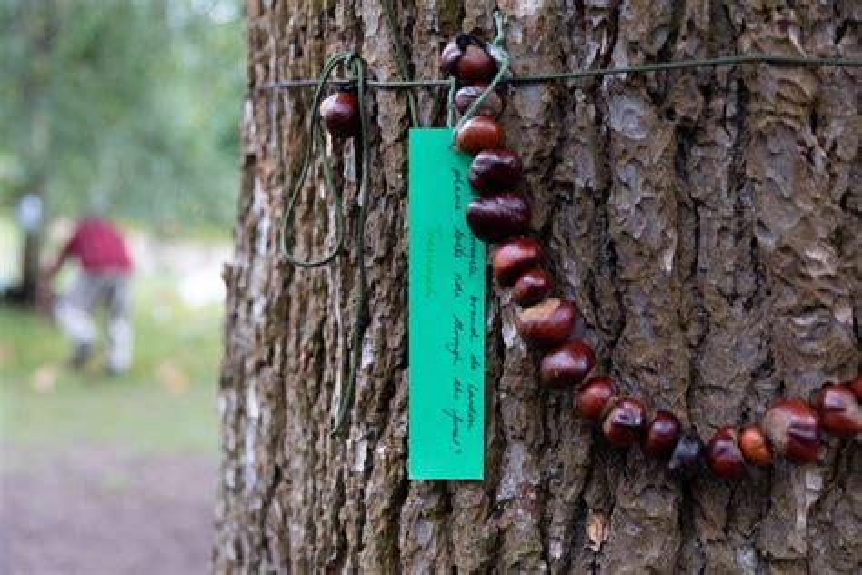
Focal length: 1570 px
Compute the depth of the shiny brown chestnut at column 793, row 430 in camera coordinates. 844 mm
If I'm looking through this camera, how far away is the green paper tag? 902 mm
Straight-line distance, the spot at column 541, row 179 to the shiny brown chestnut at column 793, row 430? 194 mm
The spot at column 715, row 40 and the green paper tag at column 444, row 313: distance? 215 mm
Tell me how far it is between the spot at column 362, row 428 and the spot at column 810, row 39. 344 mm
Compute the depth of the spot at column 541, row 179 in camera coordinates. 874 mm
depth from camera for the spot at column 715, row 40 851 mm
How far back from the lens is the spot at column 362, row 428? 948 mm
